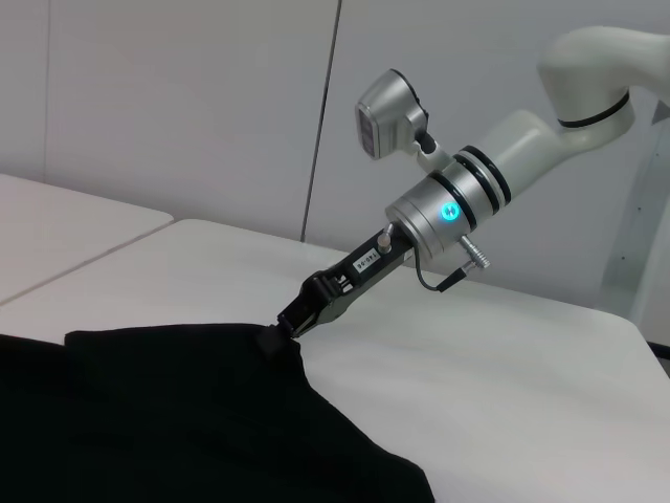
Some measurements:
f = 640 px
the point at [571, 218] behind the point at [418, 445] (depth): 35 centimetres
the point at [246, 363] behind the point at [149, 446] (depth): 10 centimetres
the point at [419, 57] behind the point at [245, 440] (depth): 37 centimetres
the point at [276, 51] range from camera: 79 centimetres
